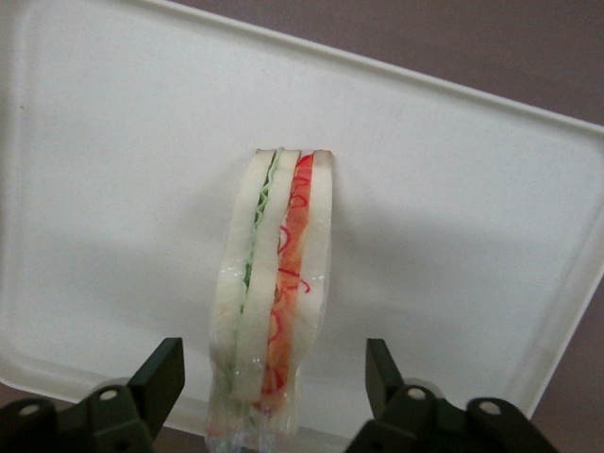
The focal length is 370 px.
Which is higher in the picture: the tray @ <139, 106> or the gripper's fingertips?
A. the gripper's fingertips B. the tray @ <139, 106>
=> B
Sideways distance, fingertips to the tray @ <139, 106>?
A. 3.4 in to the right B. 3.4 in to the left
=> B
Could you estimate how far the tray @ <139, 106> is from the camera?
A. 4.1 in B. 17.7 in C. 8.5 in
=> C
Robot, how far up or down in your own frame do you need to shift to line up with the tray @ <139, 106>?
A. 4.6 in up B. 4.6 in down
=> A
